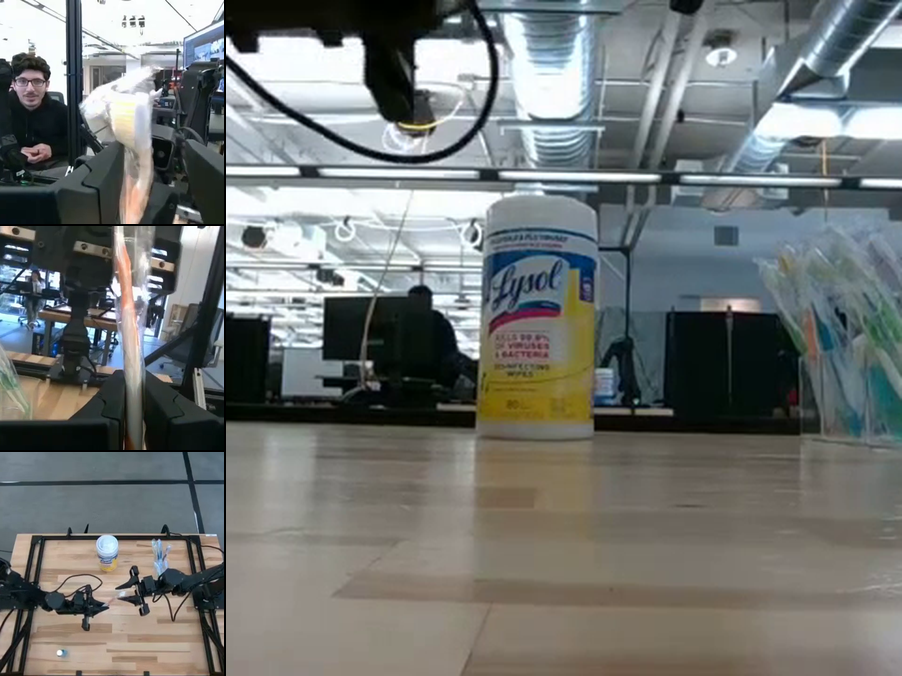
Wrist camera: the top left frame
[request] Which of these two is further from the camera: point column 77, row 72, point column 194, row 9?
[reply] Point column 194, row 9 is deeper.
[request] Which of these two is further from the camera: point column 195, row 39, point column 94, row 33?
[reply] Point column 94, row 33 is deeper.
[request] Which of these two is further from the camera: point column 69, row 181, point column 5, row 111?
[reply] Point column 5, row 111 is deeper.
